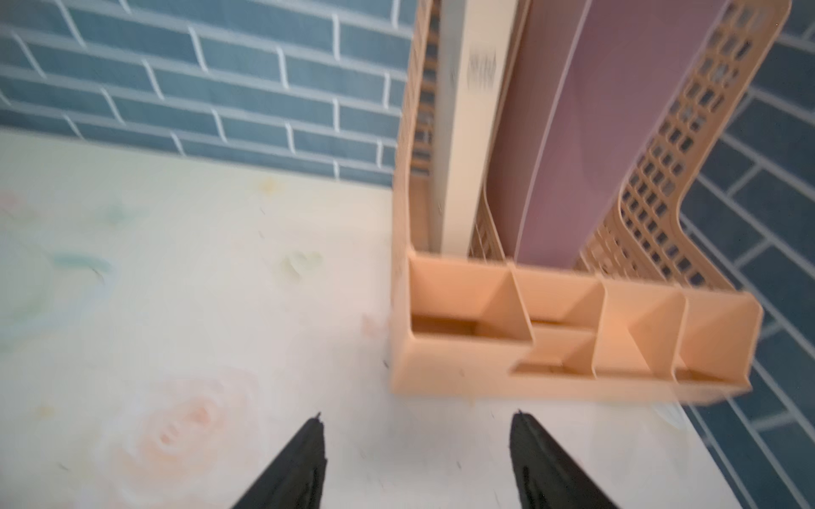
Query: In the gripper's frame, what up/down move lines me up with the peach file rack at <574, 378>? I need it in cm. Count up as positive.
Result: -9.2
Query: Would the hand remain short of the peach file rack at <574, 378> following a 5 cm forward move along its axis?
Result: yes
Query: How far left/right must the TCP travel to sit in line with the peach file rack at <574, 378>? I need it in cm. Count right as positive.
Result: +12.9
